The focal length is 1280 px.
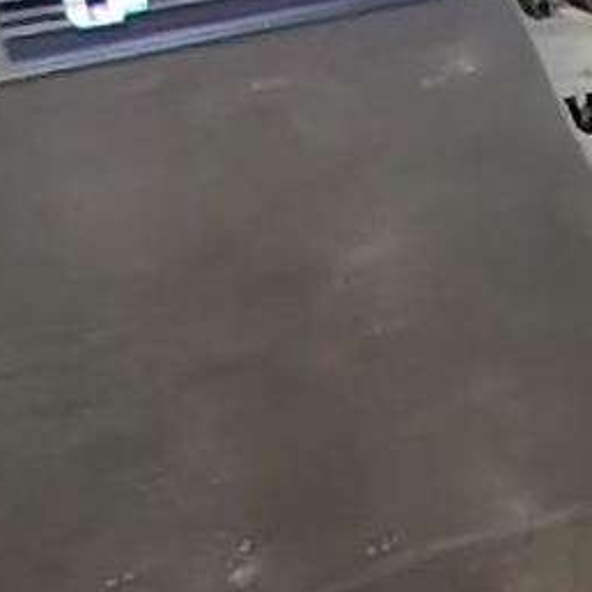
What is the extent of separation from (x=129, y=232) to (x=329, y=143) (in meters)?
0.074

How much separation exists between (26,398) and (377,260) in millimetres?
112

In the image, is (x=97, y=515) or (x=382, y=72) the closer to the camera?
(x=97, y=515)

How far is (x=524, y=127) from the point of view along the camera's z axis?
16.89 inches

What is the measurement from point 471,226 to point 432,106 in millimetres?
59

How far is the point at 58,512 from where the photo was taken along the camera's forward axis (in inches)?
13.30

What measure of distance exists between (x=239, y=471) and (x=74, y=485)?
0.147 ft

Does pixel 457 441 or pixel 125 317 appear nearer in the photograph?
pixel 457 441

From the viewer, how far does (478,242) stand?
398 mm

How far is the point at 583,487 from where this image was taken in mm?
329

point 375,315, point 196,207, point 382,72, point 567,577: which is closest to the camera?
point 567,577

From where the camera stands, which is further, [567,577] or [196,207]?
[196,207]

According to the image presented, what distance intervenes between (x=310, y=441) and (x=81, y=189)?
0.131 m

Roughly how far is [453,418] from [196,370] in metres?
0.075

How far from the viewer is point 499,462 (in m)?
0.336

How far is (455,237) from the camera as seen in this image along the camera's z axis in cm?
39.9

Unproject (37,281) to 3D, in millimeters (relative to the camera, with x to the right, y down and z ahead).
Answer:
(-77, -4, 393)

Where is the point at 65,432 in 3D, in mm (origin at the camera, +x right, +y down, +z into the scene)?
(-63, 38, 358)

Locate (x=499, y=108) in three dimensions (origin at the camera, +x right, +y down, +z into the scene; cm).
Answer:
(7.0, -6.4, 43.9)

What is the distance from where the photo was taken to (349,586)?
1.024 ft

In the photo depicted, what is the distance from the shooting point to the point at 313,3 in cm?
48.6

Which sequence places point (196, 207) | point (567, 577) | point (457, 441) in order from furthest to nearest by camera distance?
point (196, 207), point (457, 441), point (567, 577)

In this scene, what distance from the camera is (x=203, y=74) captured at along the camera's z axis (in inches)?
18.54
